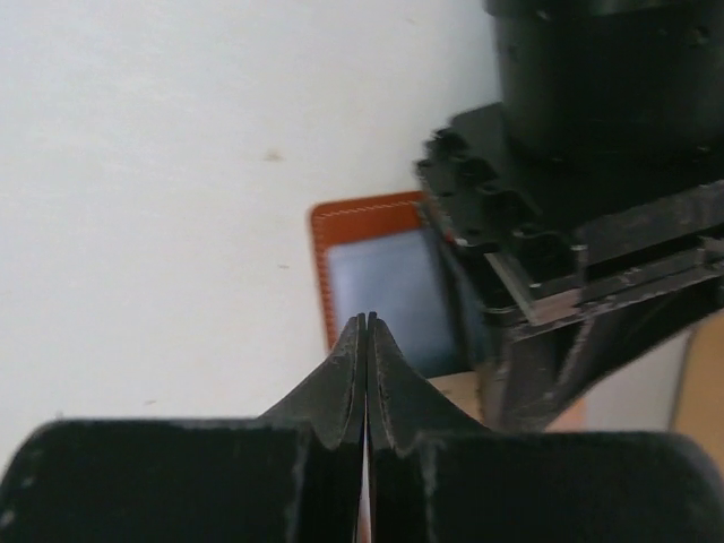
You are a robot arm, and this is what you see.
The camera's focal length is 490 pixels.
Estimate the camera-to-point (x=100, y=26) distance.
13.5cm

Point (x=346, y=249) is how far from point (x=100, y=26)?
9.6cm

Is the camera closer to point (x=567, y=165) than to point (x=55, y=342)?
Yes

